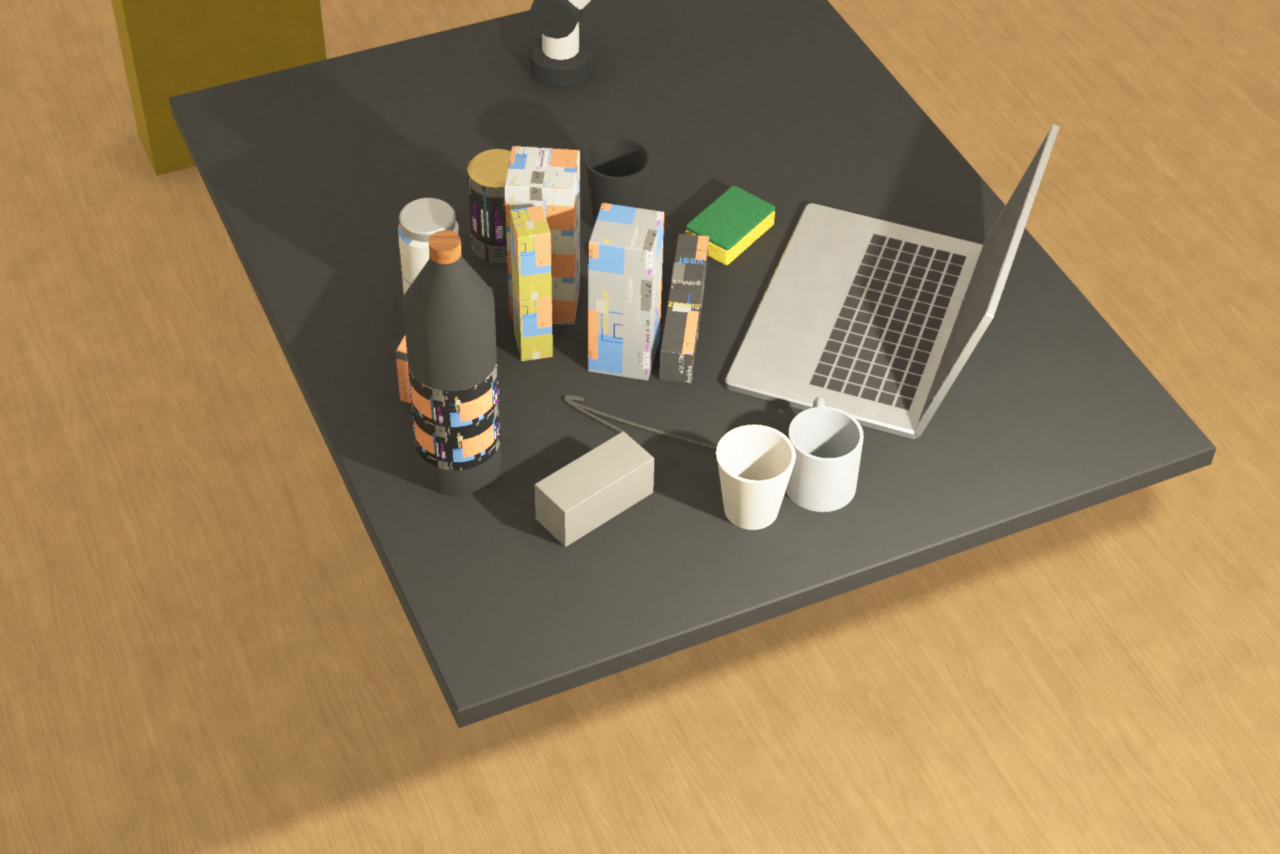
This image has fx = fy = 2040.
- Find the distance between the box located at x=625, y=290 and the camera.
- about 2.13 meters
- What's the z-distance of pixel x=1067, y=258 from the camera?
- about 3.55 meters
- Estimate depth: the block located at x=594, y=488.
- about 2.04 meters
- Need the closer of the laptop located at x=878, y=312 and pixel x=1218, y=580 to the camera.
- the laptop located at x=878, y=312
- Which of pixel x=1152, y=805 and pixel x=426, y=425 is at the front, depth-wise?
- pixel x=426, y=425
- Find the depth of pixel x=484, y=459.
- about 2.08 meters
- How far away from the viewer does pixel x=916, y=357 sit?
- about 2.23 meters
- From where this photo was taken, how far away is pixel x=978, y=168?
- about 3.72 meters
